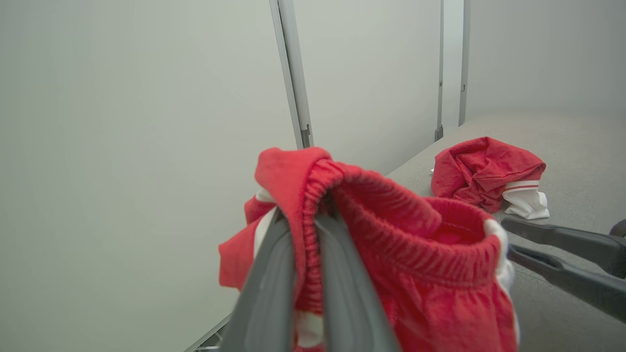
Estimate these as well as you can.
[request] Distance of the spot at pixel (162, 75) from the lens (mm)?
[reply] 465 mm
[request] Is the shorts at (415, 264) at less than 140 mm from the camera? (yes/no)
[reply] yes
[request] Which has the larger distance to the camera, the spot at pixel (442, 98) or the spot at pixel (103, 161)?
[reply] the spot at pixel (442, 98)
[request] what depth is the spot at pixel (206, 135) at
Give it in mm.
[reply] 544 mm
[request] what depth is the spot at pixel (442, 75) at
Give it in mm.
[reply] 1416 mm
[request] how far away is the spot at pixel (93, 273) from the camera in this shot
Give it in mm.
[reply] 433 mm
